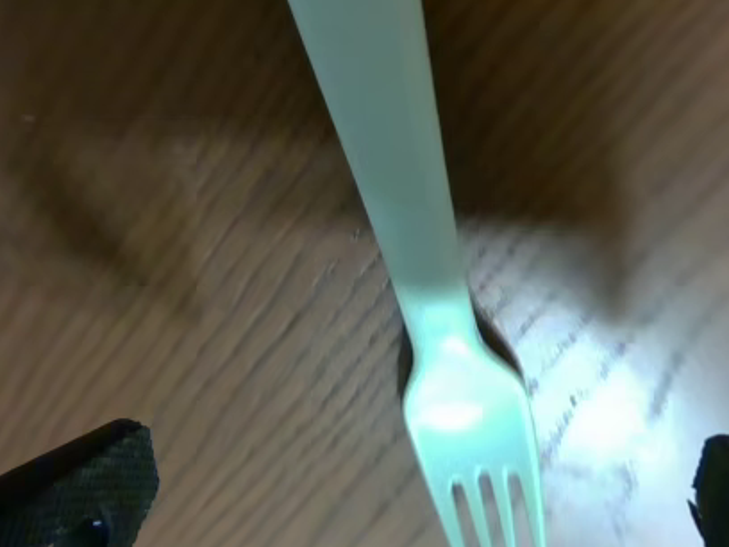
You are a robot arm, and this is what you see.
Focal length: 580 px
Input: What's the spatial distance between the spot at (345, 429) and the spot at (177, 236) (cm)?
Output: My estimate is 5.2 cm.
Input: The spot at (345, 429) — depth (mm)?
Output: It's roughly 125 mm from the lens.
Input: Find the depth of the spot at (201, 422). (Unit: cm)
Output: The depth is 12.8 cm.
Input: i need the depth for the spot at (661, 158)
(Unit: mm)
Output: It's 96 mm away.
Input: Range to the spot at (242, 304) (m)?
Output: 0.116 m or so.
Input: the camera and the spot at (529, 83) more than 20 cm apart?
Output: no
